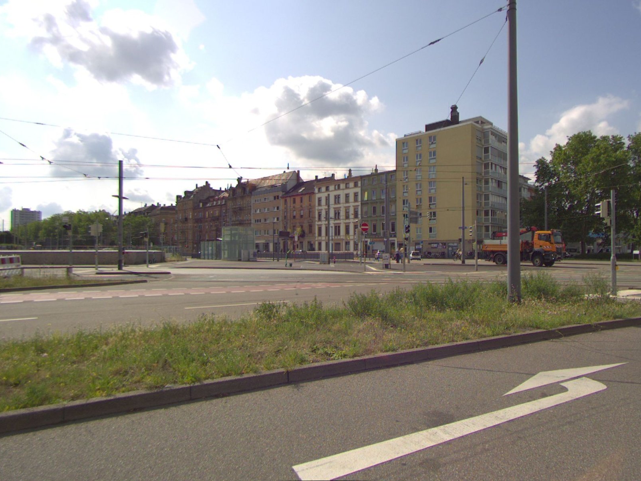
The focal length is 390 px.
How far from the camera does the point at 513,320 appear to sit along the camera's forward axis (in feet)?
23.0

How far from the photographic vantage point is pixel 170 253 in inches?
2236

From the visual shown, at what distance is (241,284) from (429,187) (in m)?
62.9

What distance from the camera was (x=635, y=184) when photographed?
59.0 meters

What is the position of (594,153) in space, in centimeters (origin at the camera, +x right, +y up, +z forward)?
(4046, 1231, 5741)

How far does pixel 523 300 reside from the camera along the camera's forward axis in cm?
830

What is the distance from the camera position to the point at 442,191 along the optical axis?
70.9 metres

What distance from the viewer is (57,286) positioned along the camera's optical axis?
45.2ft

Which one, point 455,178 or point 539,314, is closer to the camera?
point 539,314

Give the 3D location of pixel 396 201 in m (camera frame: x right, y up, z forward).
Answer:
(15.01, 7.44, 78.09)

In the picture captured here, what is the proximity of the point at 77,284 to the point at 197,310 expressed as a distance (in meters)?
7.89

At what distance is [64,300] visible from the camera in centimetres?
1053

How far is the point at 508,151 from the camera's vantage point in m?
9.25

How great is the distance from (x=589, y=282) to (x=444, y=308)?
16.7 feet

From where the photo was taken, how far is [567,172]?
219 ft

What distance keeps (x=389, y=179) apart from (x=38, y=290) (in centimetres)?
7199

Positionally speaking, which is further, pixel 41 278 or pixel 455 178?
pixel 455 178

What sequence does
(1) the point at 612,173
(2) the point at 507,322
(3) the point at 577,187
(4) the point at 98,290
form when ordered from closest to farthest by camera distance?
1. (2) the point at 507,322
2. (4) the point at 98,290
3. (1) the point at 612,173
4. (3) the point at 577,187

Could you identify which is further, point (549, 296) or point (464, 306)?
point (549, 296)

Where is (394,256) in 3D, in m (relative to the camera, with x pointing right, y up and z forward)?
(9.13, -1.89, 48.15)

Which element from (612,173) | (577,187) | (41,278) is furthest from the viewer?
(577,187)

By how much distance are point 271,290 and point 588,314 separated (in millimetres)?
9131

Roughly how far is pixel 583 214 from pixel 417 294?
66691 mm
